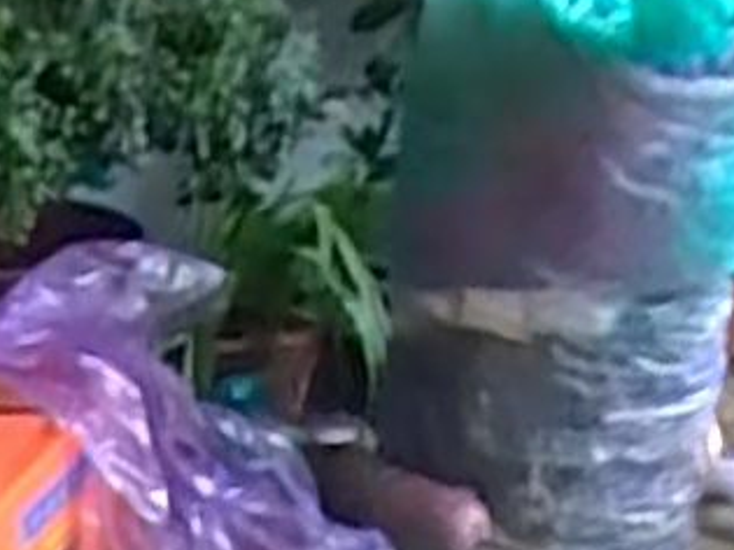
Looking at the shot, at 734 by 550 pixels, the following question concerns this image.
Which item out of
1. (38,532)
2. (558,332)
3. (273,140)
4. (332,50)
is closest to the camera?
(38,532)

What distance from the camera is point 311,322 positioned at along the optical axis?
1.582 m

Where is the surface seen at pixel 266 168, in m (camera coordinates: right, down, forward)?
(-0.092, -0.098, 1.555)

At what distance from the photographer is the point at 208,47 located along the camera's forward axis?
4.584 ft

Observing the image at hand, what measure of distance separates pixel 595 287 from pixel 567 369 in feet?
0.225

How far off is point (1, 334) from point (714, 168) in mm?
515

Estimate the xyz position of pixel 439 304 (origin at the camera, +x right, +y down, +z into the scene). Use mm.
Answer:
(54, 22, 1290)

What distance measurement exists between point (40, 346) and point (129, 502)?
13.2 centimetres

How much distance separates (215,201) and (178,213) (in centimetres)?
5.3

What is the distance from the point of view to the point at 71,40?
1.295 meters

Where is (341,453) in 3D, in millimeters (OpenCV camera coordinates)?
(-24, 165, 1562)

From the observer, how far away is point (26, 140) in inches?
54.01

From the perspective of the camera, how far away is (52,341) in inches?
47.15

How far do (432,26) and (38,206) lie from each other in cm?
41.3

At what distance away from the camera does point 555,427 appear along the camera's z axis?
4.247ft

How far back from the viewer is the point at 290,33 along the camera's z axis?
1.496 metres

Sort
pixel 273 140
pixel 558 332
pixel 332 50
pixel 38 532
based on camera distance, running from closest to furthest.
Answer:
pixel 38 532, pixel 558 332, pixel 273 140, pixel 332 50

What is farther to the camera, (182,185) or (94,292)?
(182,185)

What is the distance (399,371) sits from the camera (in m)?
1.471

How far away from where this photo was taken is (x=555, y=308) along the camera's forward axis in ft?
4.134

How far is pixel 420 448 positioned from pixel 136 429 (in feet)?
1.041

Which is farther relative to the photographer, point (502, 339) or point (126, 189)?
point (126, 189)

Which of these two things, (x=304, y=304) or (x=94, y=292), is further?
(x=304, y=304)
